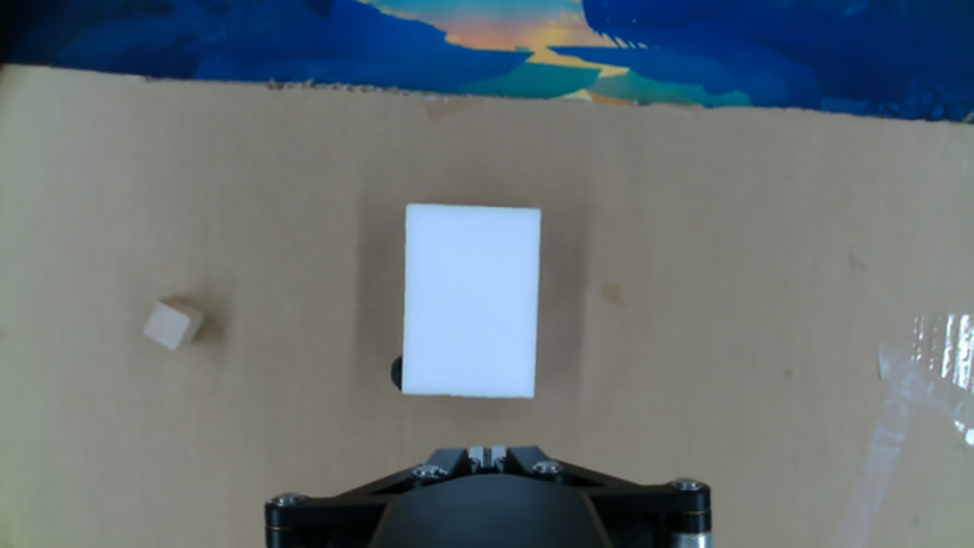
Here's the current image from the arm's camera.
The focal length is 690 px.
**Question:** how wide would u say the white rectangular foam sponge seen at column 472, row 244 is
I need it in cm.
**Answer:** About 6.7 cm, judging by the image.

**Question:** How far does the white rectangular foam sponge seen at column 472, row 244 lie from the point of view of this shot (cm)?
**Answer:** Approximately 34.9 cm.

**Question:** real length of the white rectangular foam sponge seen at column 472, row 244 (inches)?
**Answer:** Looks like 3.8 in.

